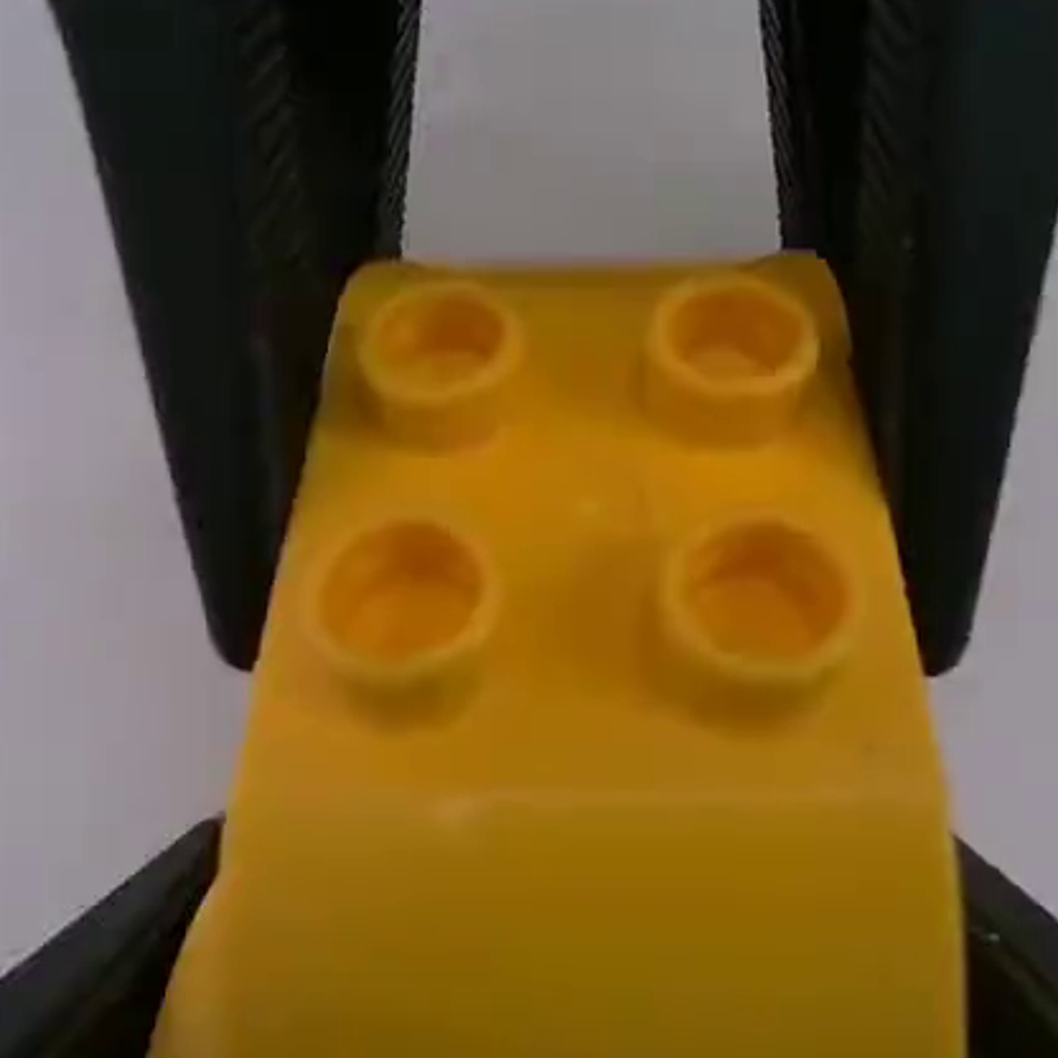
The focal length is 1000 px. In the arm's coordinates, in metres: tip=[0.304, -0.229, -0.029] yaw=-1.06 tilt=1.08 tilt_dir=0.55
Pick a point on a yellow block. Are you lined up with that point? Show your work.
Yellow block: at (591, 827)
Where the gripper would land if it went straight down: (558, 868)
Gap right in the picture ≈ 0.006 m
Gap up in the picture ≈ -0.012 m, after correcting for the viewing angle (in raw pixels, the point is above the landing spot)
Picture right, in the arm's axes = (cos(yaw), sin(yaw)) = (cos(-1.06), sin(-1.06)) = (0.489, -0.872)
Picture up, in the arm's axes = (-sin(yaw), cos(yaw)) = (0.872, 0.489)
Move = gap right × picture right + gap up × picture up = 0.006 × (0.489, -0.872) + (-0.012) × (0.872, 0.489) = (-0.008, -0.011) m
New position = tip + move = (0.304, -0.229) + (-0.008, -0.011) = (0.296, -0.240) m
Length of the move = √((-0.008)² + (-0.011)²) = 0.014 m
Lined up (within 0.02 m)? 0.014 < 0.02, so yes
